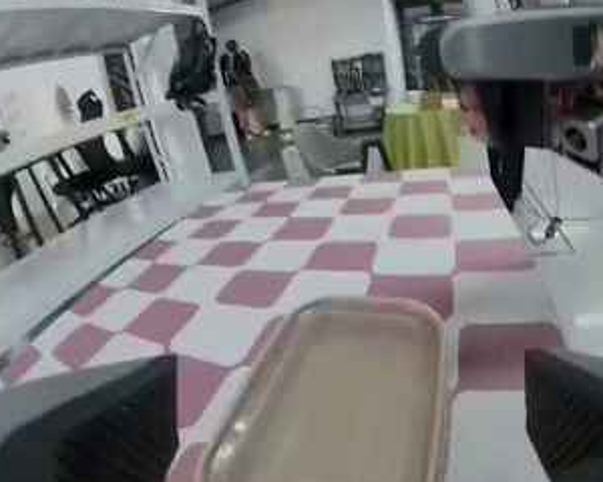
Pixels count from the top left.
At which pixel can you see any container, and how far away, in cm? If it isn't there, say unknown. (324, 428), 19.5 centimeters
